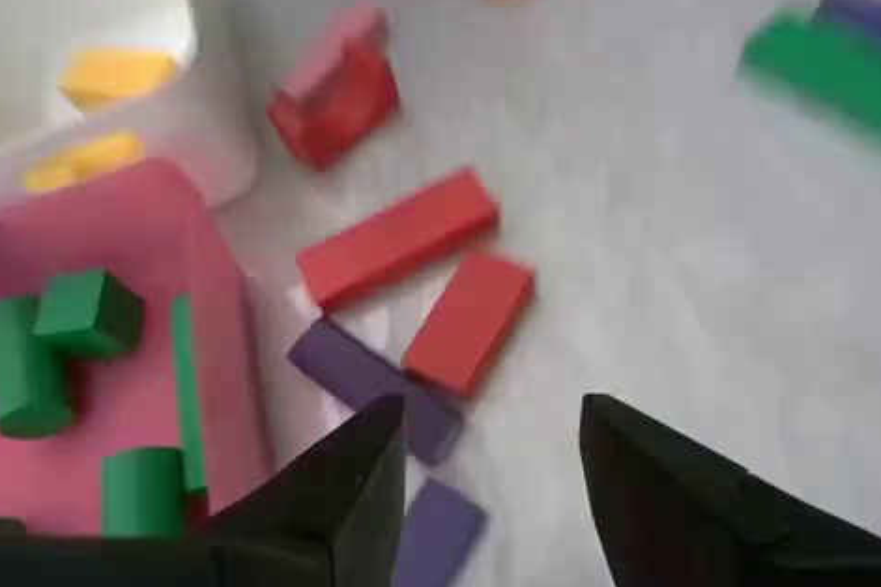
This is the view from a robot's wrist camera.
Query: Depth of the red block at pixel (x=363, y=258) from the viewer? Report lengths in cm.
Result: 26.7 centimeters.
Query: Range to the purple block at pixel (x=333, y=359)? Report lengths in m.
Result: 0.250 meters.
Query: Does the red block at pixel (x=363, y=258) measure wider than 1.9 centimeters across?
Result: Yep.
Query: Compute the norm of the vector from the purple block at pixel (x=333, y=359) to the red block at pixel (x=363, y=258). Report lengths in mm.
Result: 48 millimeters.
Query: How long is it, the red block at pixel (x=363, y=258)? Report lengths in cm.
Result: 9.0 centimeters.
